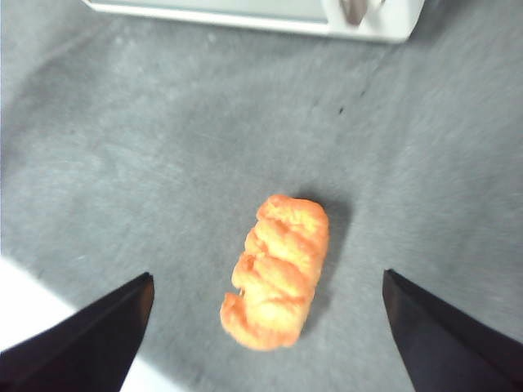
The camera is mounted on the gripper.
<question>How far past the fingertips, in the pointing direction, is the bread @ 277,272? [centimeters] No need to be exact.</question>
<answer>Close to 11 centimeters.</answer>
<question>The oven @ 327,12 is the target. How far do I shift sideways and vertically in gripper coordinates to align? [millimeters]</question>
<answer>The in-plane displacement from the gripper axis to the oven @ 327,12 amounts to 44 millimeters right and 100 millimeters up.</answer>
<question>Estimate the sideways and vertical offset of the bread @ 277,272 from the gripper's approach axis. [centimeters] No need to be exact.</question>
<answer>Move the gripper 1 centimeter right and 7 centimeters down.</answer>
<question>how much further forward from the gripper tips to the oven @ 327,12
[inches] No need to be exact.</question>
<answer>The oven @ 327,12 is 8 inches ahead.</answer>
